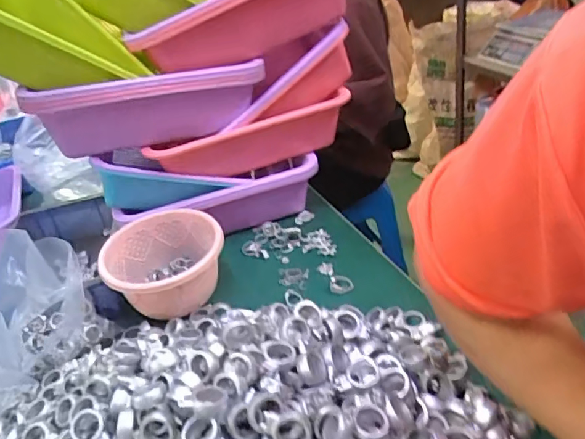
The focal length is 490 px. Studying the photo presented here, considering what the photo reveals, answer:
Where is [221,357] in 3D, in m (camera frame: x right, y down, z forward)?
(-0.058, 0.111, 0.393)

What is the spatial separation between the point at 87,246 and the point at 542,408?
649 mm

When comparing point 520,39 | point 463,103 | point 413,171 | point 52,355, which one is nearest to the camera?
point 52,355

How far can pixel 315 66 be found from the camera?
61.8cm

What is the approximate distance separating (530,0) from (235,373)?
1603 mm

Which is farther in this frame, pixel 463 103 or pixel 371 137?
pixel 463 103

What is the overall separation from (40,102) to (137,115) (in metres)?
0.108

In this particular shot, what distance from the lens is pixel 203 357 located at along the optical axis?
0.383 m

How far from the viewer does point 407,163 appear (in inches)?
76.39

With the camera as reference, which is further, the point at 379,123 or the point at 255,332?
the point at 379,123

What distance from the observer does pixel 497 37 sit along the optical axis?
1.382m

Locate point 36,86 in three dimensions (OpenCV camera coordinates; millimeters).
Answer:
(-313, -162, 583)

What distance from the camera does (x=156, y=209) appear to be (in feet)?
2.134

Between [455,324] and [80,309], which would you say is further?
[80,309]

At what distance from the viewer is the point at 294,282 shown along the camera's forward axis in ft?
2.021

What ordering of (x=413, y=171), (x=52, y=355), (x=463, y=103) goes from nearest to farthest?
(x=52, y=355)
(x=463, y=103)
(x=413, y=171)

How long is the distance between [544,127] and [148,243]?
0.542 m

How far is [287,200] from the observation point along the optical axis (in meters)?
0.717

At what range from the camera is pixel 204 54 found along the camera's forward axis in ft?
1.890

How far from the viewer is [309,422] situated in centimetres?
33.0

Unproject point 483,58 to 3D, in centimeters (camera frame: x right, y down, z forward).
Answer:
(53.9, -45.4, 138.4)

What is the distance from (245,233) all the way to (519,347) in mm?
442

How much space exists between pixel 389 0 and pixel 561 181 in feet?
5.604
